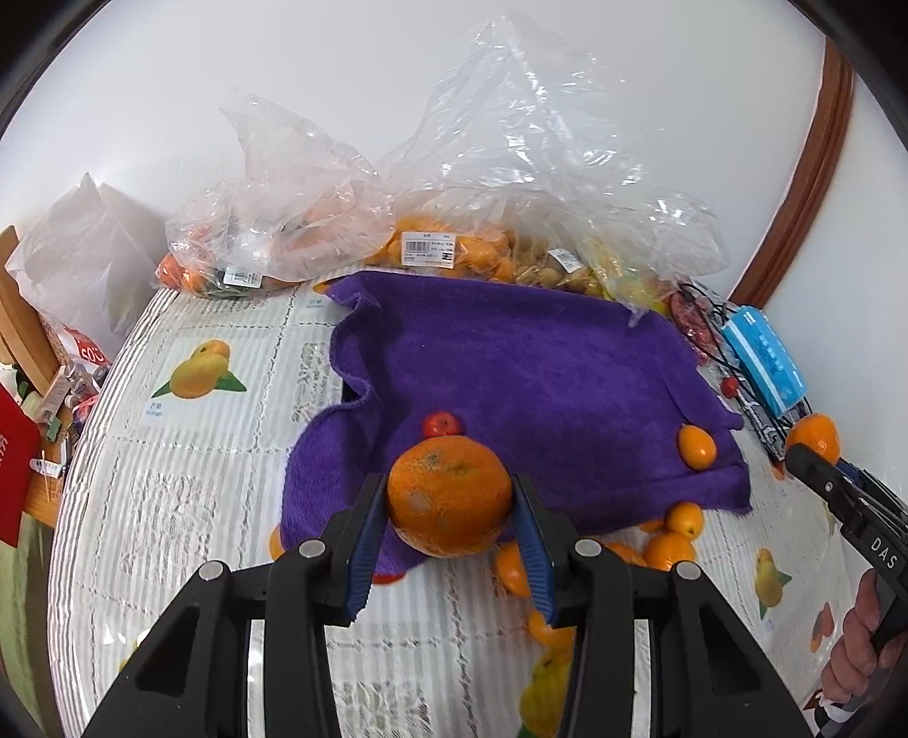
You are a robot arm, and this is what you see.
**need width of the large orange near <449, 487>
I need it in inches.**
1.6 inches wide.

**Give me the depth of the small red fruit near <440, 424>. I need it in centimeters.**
That's 21.5 centimeters.

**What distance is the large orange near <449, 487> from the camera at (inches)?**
It's roughly 4.0 inches from the lens.

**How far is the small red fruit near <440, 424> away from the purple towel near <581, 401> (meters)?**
approx 0.133 meters

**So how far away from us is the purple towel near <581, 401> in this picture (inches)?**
That's 10.9 inches.

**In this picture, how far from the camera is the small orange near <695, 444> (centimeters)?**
Close to 24.0 centimeters.

